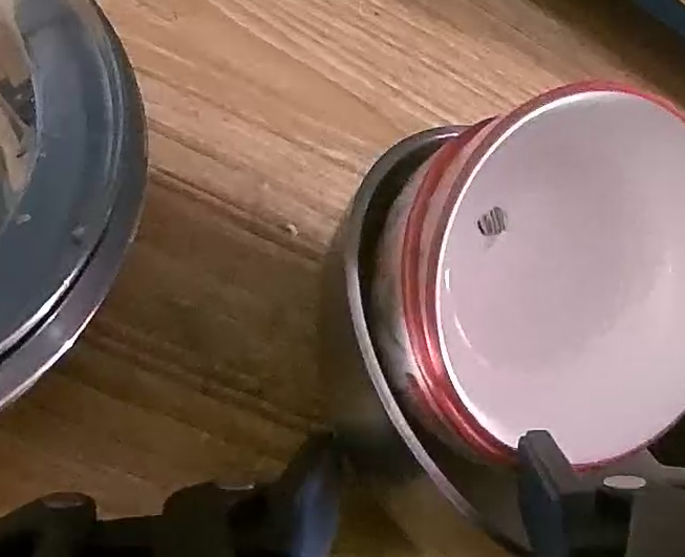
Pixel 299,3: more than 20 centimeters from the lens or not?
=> Yes
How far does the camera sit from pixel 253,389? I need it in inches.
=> 7.4 inches
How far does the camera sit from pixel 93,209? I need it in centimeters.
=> 15.7 centimeters
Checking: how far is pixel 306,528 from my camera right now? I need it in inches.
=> 4.2 inches
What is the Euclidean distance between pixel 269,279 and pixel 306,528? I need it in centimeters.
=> 11.1 centimeters
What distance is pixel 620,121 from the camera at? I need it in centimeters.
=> 15.6 centimeters
